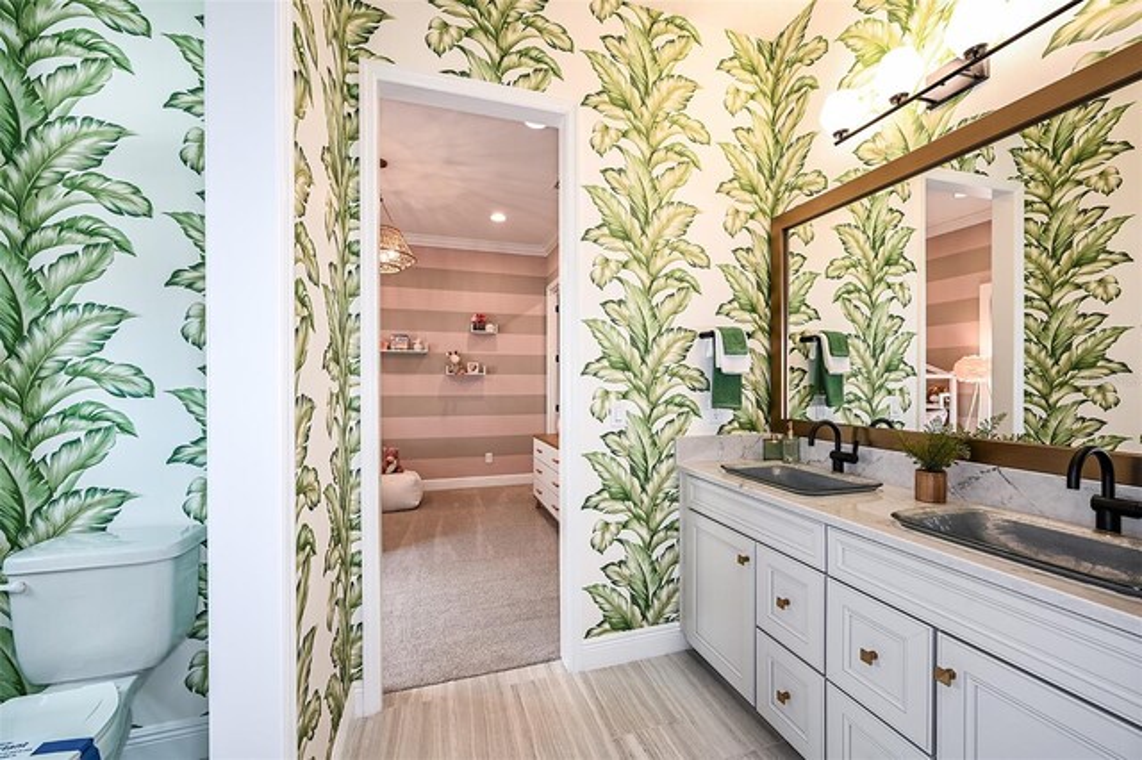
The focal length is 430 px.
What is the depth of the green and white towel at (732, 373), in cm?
209.4
